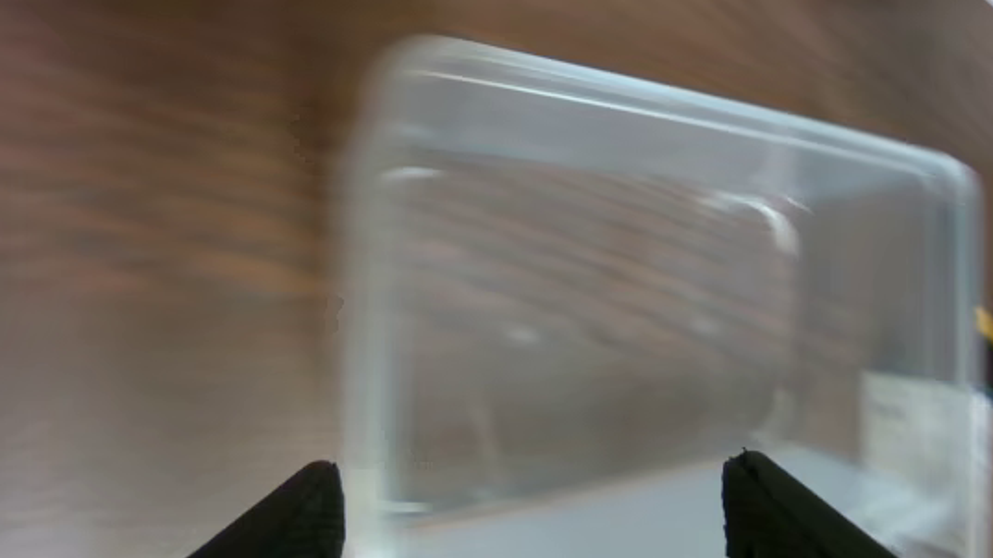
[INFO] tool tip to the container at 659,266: 9.9 inches.
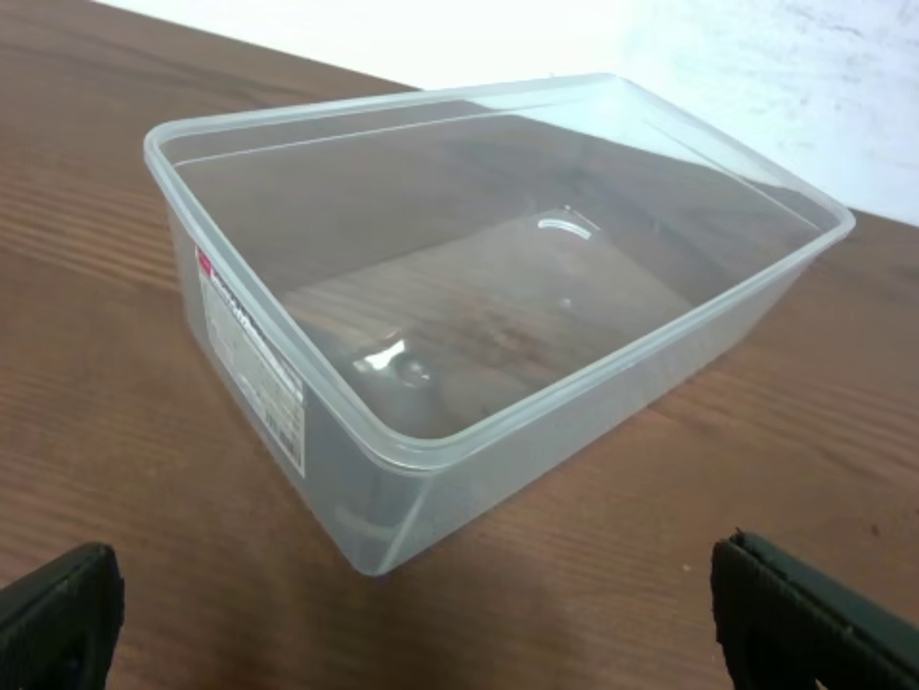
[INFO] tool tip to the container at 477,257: 12.7 inches.
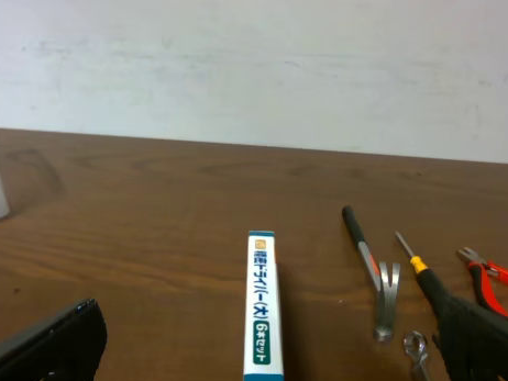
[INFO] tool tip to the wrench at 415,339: 9.5 inches.
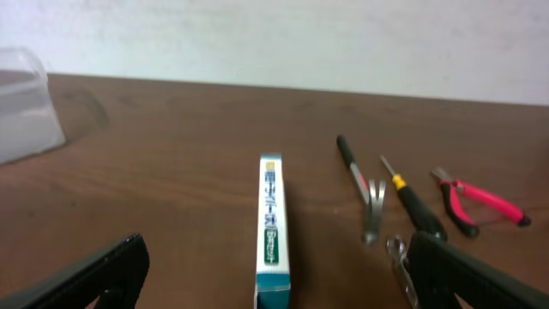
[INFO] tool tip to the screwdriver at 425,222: 9.6 inches.
